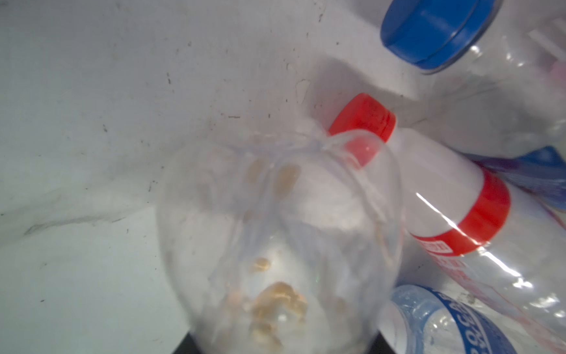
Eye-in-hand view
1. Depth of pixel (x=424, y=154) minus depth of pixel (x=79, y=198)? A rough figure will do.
-22 millimeters.
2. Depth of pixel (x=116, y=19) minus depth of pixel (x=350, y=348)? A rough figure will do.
27 millimeters.
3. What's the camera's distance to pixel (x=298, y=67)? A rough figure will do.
101 millimeters.
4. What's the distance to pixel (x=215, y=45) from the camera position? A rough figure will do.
96 millimeters.
